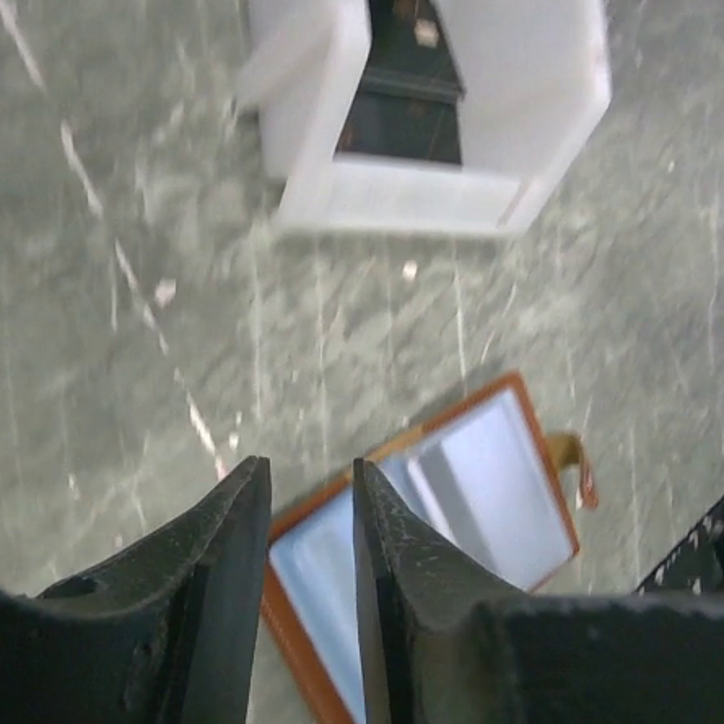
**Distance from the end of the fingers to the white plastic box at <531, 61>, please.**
0.201 meters

